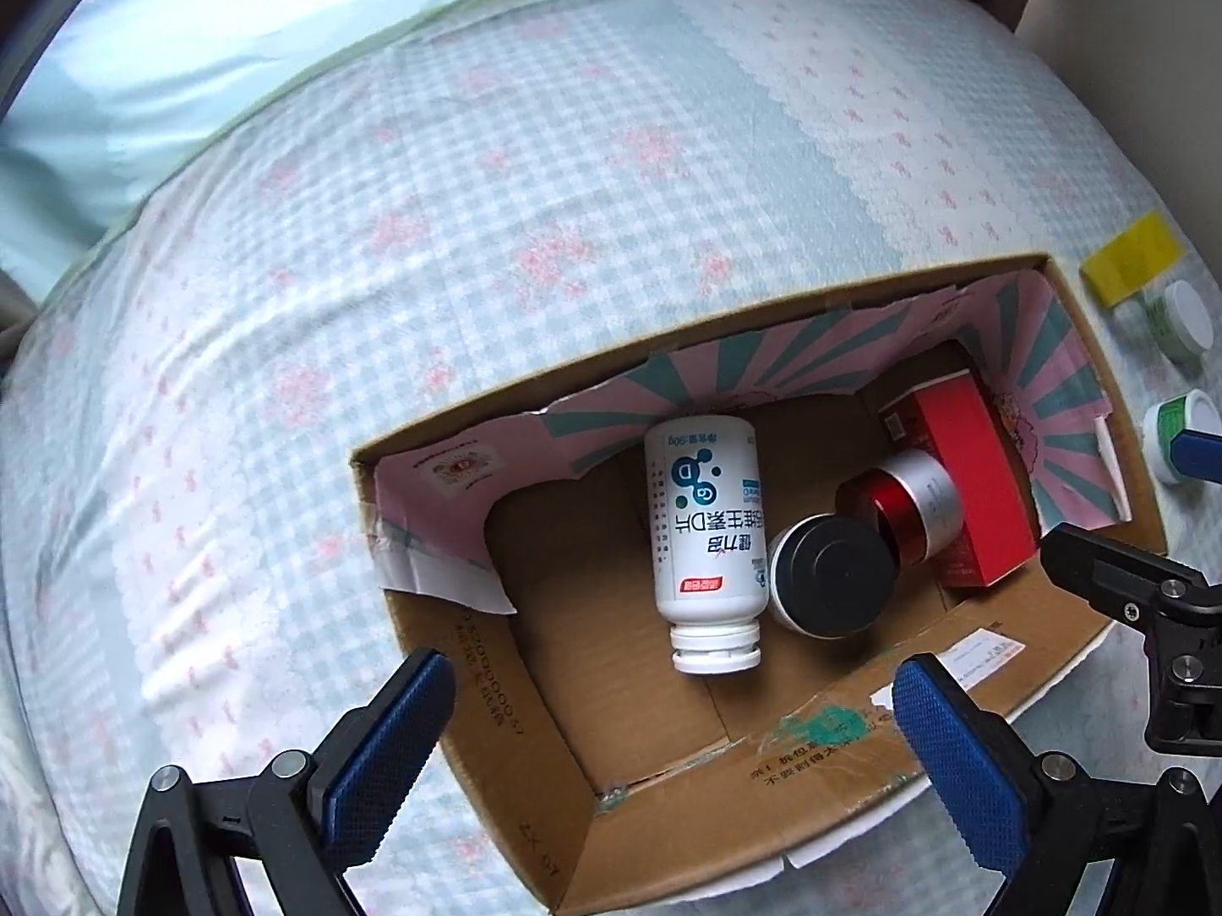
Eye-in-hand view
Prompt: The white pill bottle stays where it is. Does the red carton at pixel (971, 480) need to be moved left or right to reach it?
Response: left

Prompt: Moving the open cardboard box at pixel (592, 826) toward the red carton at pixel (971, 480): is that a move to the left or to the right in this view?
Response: right

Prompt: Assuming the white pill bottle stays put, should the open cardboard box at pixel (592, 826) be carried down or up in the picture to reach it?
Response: up

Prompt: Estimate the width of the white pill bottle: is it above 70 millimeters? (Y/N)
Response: N

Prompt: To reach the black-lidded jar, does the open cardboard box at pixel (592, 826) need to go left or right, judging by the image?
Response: right

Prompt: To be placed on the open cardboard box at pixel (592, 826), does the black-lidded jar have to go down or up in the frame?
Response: down

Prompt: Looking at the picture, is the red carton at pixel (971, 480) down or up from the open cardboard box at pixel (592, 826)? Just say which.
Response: up

